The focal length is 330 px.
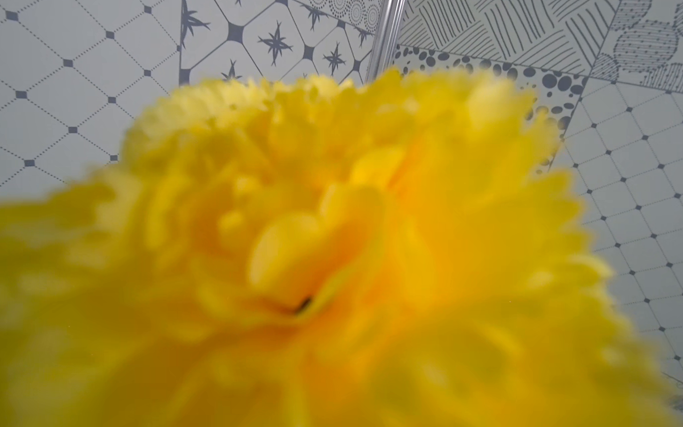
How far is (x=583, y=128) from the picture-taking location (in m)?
0.487

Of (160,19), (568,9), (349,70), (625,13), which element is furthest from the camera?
(349,70)

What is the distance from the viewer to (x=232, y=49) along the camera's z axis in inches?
16.35

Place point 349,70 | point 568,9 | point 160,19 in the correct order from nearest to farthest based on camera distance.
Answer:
point 160,19 → point 568,9 → point 349,70

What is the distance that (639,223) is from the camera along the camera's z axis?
1.544 feet

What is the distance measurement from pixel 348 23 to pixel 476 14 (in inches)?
8.14

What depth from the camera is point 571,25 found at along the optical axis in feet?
1.554

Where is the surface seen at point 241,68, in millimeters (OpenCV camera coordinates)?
(-131, -177, 435)

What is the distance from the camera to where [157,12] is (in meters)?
0.335

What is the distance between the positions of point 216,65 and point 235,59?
28 mm

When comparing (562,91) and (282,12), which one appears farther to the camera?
(562,91)

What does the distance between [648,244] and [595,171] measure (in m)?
0.114

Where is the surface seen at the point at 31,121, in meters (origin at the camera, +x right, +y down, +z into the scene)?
(-0.271, -0.075, 0.287)

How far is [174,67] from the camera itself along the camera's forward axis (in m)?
0.367

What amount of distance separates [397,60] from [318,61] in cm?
17.6

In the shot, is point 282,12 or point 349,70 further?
point 349,70

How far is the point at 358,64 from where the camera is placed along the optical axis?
0.631 m

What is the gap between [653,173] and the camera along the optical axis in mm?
453

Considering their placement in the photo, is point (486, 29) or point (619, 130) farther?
point (486, 29)

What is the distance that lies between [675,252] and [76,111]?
0.723 meters

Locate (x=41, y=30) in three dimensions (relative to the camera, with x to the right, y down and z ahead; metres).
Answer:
(-0.249, -0.142, 0.271)

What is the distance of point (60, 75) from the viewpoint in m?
0.292

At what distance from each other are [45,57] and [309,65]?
33.6cm
